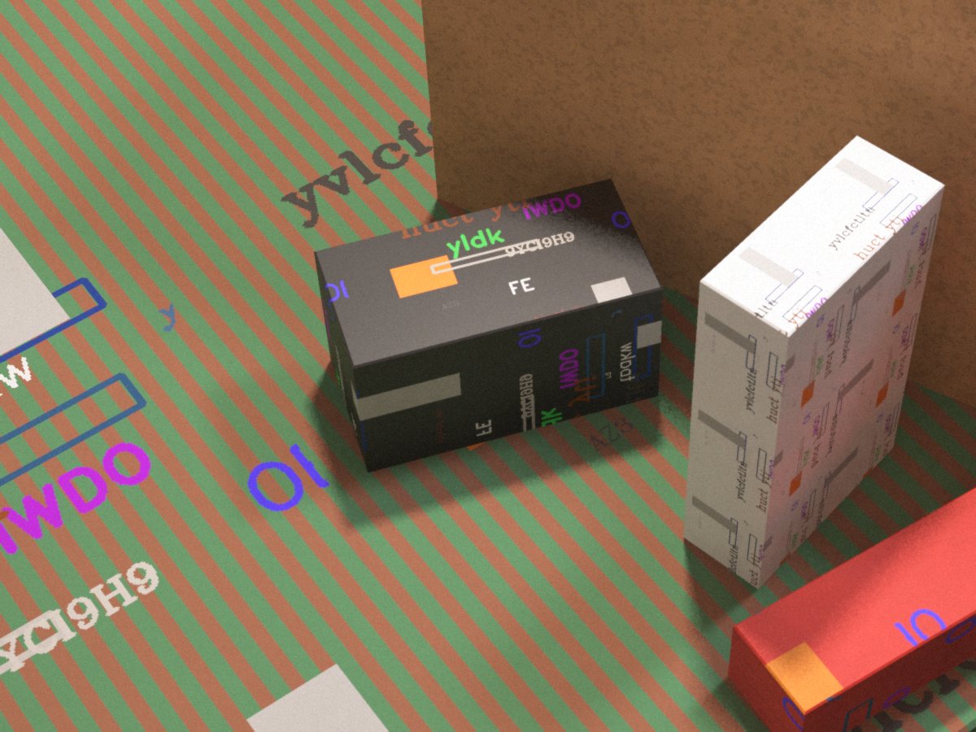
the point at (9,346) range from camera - 906 mm
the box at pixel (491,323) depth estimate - 812 mm
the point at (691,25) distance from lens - 789 mm
